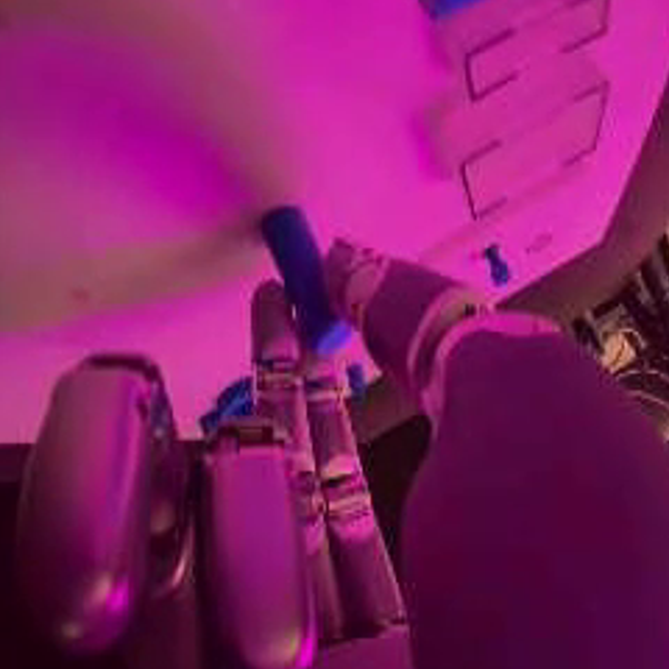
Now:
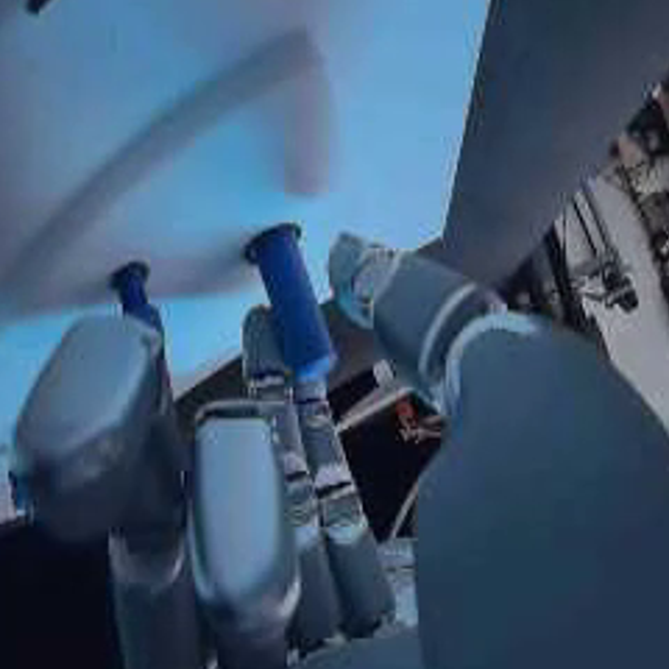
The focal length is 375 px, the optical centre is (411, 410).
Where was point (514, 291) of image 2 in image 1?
[633, 292]
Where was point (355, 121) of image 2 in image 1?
[584, 188]
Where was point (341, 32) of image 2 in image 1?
[591, 158]
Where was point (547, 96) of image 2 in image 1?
[663, 160]
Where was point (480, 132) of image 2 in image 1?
[630, 184]
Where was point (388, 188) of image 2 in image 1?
[585, 216]
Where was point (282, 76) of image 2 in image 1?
[570, 174]
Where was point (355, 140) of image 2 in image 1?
[581, 195]
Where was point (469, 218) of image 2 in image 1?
[618, 226]
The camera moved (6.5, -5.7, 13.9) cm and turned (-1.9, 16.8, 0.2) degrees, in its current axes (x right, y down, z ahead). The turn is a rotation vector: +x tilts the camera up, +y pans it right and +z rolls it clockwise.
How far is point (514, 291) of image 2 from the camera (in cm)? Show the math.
Same point in image 1: (633, 292)
Lens distortion: too large to triangulate
Estimated depth: about 55.7 cm
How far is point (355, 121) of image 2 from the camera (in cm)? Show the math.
Same point in image 1: (584, 188)
Lens distortion: too large to triangulate
Estimated depth: about 10.0 cm
